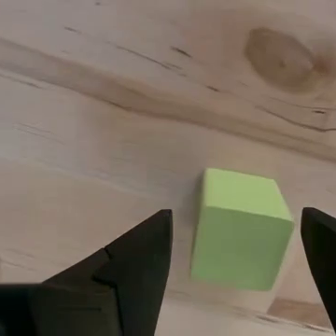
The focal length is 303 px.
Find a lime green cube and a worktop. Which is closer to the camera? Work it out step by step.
Lime green cube: pixel (241, 227), depth ≈ 9.3 cm
Worktop: pixel (47, 121), depth ≈ 11.5 cm
Compare the depths: 9.3 < 11.5
Closer to the camera: lime green cube
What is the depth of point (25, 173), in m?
0.124
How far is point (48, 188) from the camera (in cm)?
12.6
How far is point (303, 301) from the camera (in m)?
0.148
